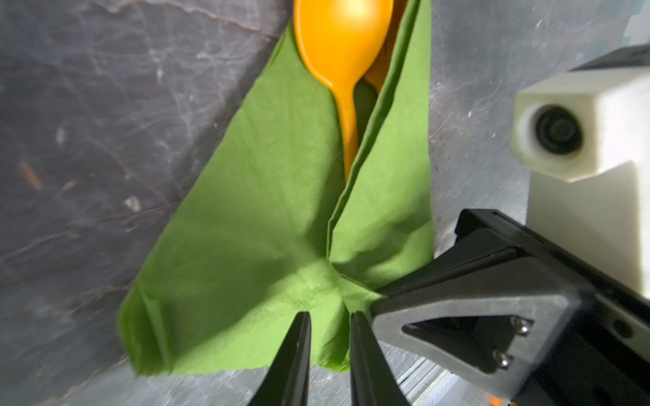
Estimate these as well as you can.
3D distance between the spot at 205,284 and the spot at 172,161: 4 centimetres
the spot at 384,204 range from camera: 11 centimetres
the spot at 205,284 camera depth: 9 centimetres
lens-to-spot at 562,290 distance: 9 centimetres
lens-to-spot at 118,192 distance: 7 centimetres
nearest to cam (the spot at 445,278|the spot at 172,161): the spot at 172,161
camera depth of the spot at 73,240: 7 centimetres
distance between the spot at 384,204 and the spot at 562,290: 8 centimetres
